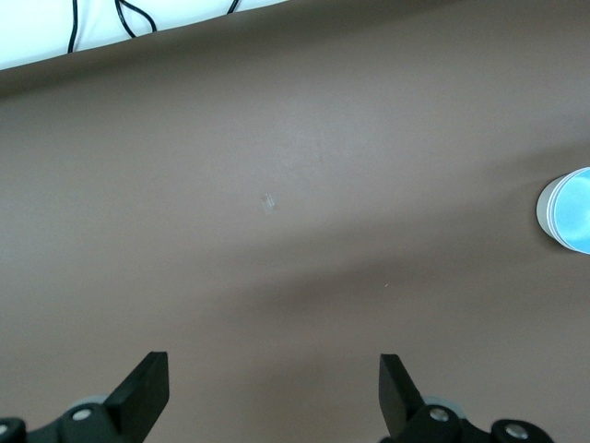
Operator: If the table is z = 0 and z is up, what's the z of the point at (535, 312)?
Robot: ~0.0 centimetres
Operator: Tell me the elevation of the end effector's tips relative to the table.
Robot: ~39.3 centimetres
